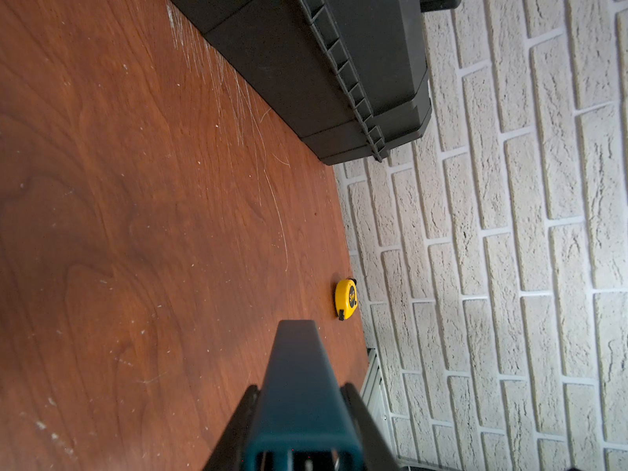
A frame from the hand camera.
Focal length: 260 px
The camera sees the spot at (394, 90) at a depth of 13 in.
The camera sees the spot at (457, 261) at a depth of 21 in.
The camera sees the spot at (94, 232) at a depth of 6 in.
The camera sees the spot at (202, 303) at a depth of 8 in.
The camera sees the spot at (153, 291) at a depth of 7 in.
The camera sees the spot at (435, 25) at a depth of 18 in.
